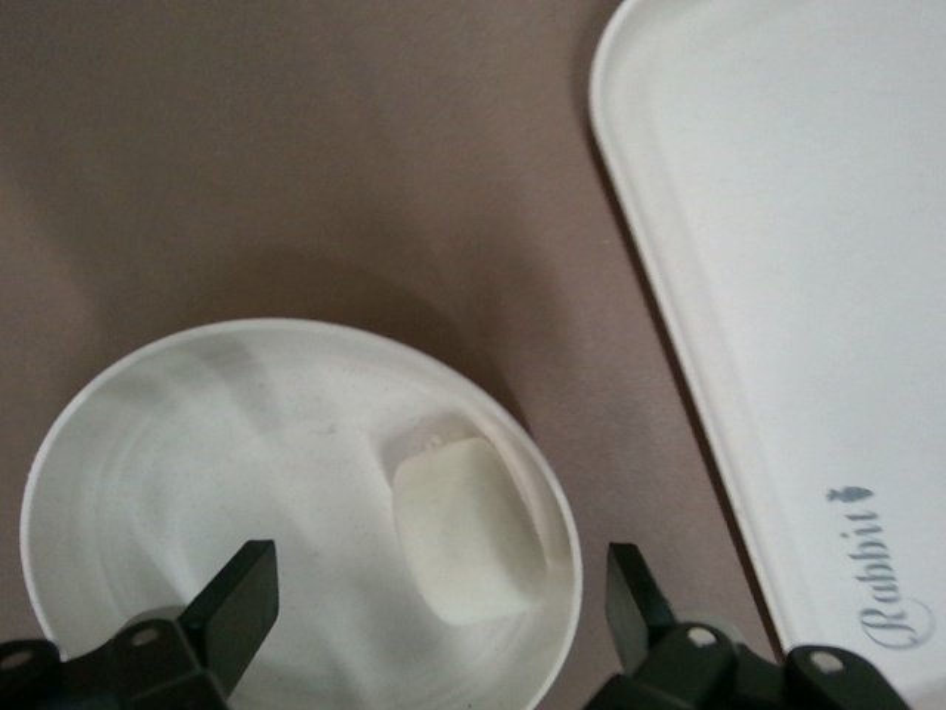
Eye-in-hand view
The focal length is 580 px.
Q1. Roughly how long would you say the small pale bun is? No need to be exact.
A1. 0.07 metres

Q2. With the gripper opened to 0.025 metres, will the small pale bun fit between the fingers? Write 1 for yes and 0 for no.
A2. 0

